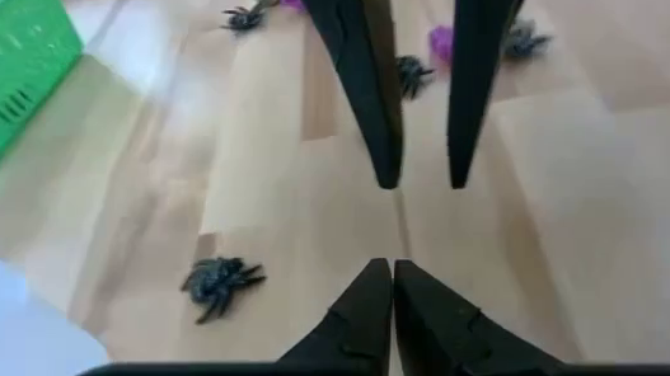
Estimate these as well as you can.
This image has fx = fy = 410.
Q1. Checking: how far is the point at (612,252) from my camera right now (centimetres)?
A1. 12.5 cm

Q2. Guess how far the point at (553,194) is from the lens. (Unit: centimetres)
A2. 14.3 cm

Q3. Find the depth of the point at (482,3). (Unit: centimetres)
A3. 9.5 cm

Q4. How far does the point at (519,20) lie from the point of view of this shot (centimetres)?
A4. 20.8 cm

